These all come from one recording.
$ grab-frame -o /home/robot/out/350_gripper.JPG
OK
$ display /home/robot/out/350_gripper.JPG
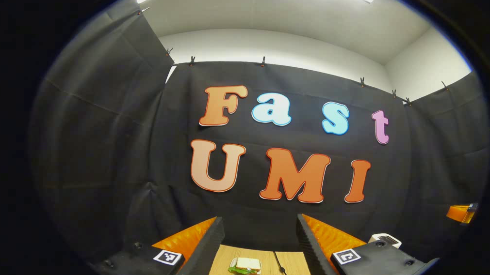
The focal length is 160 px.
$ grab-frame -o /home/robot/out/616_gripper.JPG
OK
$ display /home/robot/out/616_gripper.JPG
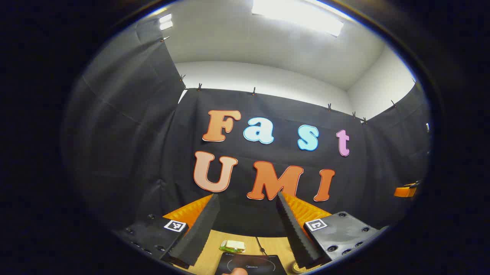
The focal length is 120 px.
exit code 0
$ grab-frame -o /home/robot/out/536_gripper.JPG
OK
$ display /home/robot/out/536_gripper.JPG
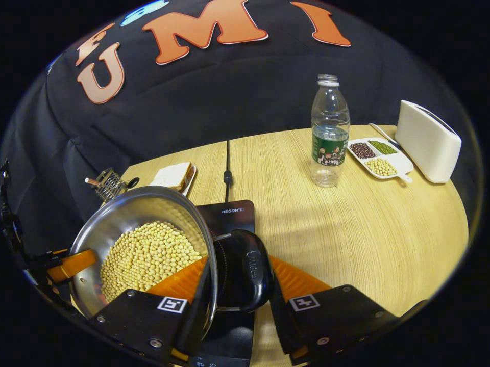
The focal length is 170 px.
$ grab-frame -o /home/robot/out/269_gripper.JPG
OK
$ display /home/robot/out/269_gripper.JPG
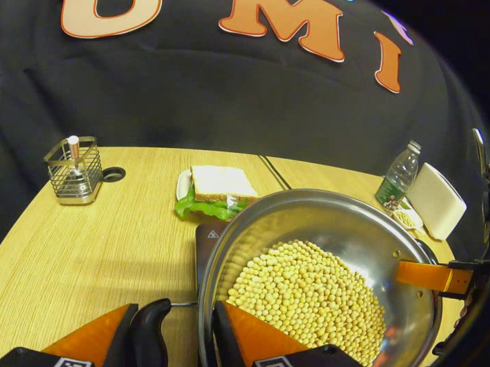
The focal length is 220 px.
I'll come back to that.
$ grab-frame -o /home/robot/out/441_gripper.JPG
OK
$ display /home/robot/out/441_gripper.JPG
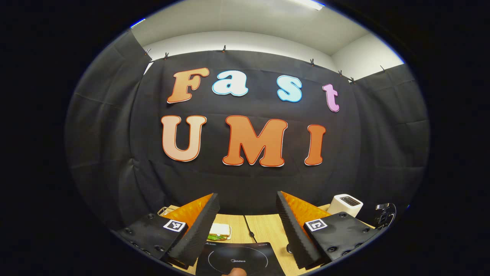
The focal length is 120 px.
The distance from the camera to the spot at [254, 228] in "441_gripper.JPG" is 0.48 m.
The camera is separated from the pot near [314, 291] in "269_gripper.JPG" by 0.20 m.
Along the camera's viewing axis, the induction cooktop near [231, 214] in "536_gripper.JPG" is 0.23 m out.
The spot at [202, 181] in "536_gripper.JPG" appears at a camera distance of 0.38 m.
